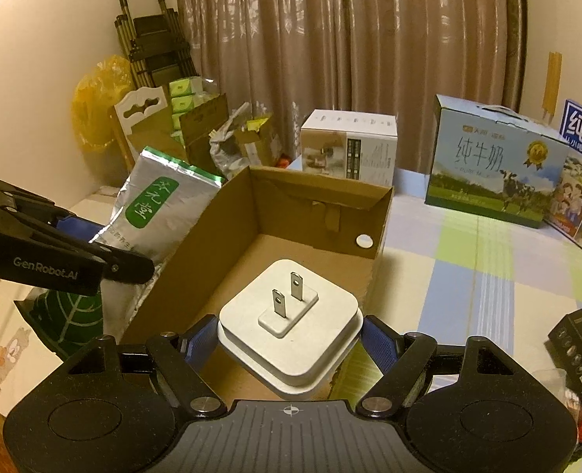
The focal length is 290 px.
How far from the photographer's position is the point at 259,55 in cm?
138.1

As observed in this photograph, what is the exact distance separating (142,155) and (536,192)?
0.628 m

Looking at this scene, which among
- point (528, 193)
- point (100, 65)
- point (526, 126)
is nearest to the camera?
point (526, 126)

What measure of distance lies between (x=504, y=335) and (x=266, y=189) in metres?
0.401

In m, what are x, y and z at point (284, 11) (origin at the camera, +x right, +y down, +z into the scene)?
(-0.035, -1.162, 1.172)

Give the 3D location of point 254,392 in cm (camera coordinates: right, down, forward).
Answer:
(-4.0, 17.0, 28.5)

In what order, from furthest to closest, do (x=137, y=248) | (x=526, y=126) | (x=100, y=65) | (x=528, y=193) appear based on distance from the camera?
(x=100, y=65)
(x=528, y=193)
(x=526, y=126)
(x=137, y=248)

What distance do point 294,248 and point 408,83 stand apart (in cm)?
119.5

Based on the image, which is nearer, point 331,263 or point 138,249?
point 138,249

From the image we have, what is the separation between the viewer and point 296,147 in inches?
65.30

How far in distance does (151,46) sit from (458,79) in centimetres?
164.0

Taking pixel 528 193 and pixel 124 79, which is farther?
pixel 124 79

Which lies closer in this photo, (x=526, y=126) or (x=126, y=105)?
(x=526, y=126)

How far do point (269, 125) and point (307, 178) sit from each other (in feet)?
2.555

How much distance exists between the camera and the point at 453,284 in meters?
0.379

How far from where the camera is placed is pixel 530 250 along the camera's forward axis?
0.409 metres

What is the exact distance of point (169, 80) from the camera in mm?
1482

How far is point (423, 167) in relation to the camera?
141.8cm

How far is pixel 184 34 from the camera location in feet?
4.841

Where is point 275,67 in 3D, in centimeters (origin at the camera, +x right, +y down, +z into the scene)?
(-8.7, -93.5, 141.6)

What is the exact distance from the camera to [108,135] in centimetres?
114.3

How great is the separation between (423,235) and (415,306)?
15.4 cm

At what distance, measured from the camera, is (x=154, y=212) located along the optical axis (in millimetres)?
188
